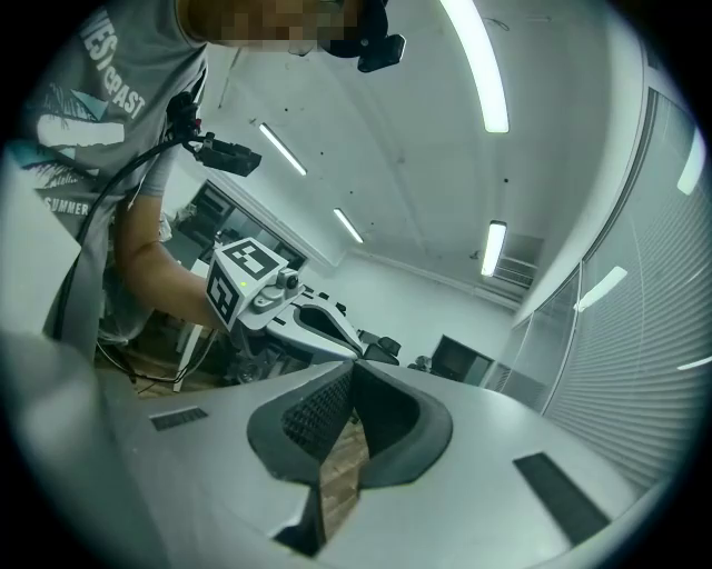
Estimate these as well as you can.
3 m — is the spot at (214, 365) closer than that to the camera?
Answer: yes
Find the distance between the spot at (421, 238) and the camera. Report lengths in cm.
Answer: About 362.3 cm.
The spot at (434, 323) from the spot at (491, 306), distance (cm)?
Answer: Straight line: 135.5 cm.
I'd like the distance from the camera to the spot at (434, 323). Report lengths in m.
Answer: About 3.650 m from the camera.
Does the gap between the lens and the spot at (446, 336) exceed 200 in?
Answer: no
